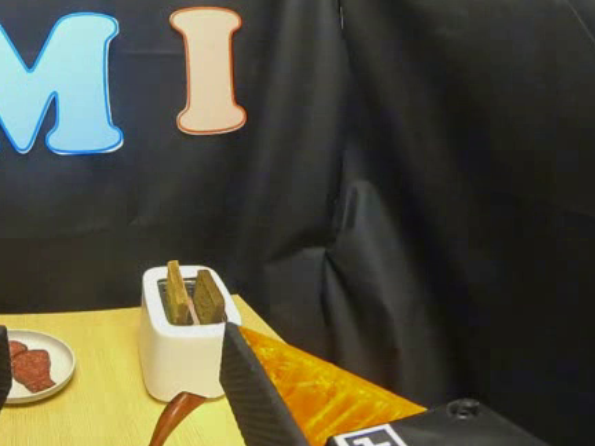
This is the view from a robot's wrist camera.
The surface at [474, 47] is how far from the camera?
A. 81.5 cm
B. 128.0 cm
A. 81.5 cm
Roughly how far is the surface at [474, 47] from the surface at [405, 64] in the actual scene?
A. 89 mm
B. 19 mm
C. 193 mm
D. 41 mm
C. 193 mm
